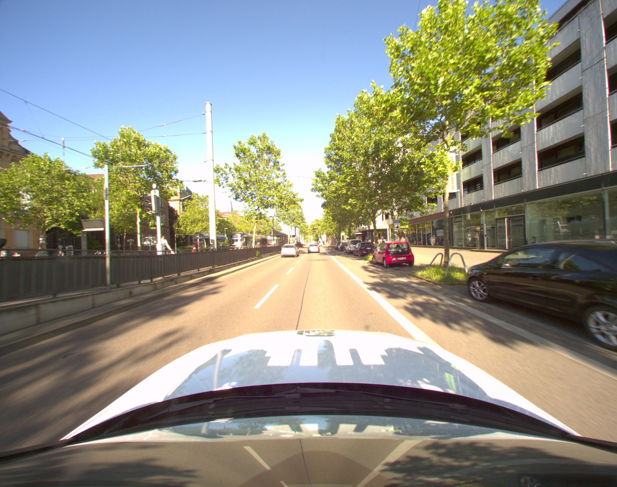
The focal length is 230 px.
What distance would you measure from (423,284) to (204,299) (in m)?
6.89

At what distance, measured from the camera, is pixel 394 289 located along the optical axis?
710cm

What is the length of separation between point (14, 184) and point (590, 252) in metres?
34.8

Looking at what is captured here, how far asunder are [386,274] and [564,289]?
6824 millimetres

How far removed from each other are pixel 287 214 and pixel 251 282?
4705 centimetres

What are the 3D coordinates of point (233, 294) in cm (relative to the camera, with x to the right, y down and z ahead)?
(-238, 154, 693)

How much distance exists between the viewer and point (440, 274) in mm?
8269

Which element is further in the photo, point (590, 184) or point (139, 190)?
point (139, 190)

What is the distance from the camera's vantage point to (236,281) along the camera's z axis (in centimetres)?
911

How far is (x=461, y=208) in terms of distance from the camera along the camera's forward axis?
71.0 ft

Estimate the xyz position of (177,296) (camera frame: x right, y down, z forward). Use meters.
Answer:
(-3.90, 1.56, 6.69)

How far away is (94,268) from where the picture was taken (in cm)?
531

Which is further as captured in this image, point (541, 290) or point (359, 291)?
point (359, 291)

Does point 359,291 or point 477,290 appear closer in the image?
point 477,290

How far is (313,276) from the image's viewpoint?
33.7 feet

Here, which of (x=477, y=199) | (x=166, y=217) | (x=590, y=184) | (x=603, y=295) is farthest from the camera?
(x=166, y=217)

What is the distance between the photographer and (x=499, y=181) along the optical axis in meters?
19.8

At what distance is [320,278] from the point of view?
9.66 meters

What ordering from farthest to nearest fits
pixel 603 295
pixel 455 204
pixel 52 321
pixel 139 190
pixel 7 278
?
pixel 455 204, pixel 139 190, pixel 52 321, pixel 7 278, pixel 603 295

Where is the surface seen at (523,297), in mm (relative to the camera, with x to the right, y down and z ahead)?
(4022, 1051, 4409)

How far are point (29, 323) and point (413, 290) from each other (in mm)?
8453

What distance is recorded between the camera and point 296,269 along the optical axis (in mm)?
13133

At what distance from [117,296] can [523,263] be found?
30.3 feet
